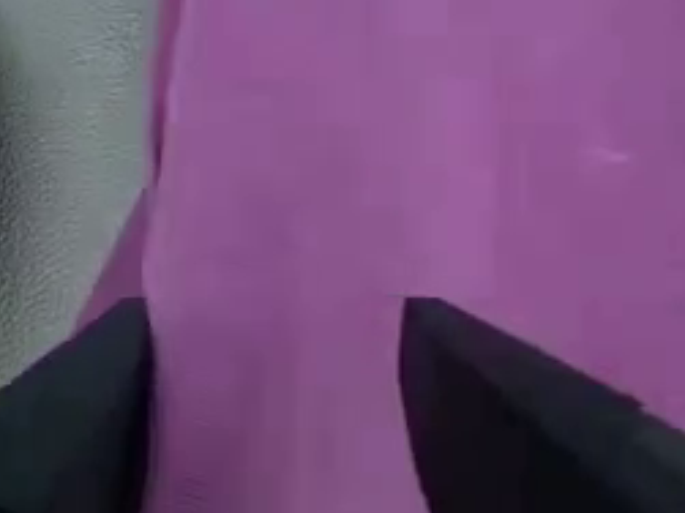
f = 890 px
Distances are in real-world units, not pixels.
The estimated distance from the point at column 607, row 113 to the point at column 96, row 407 is 0.129 m.
Between the point at column 96, row 407 and the point at column 20, row 173, the greater distance from the camera belongs to the point at column 20, row 173.
For the point at column 225, row 96 versus the point at column 604, row 53, the deeper object is the point at column 604, row 53.
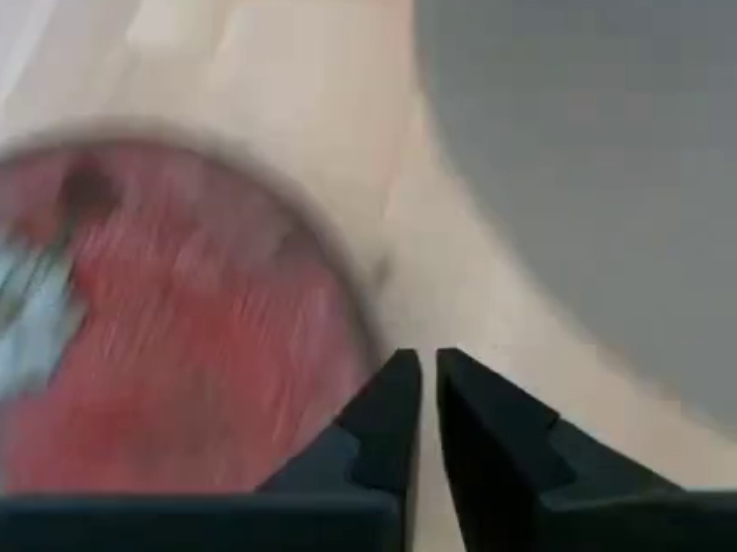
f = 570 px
The estimated distance from the point at column 627, row 406 to the point at column 702, row 333 is 0.033 m.
Between the point at column 67, row 155 and the point at column 627, row 406, the greater distance from the camera belongs to the point at column 67, row 155.
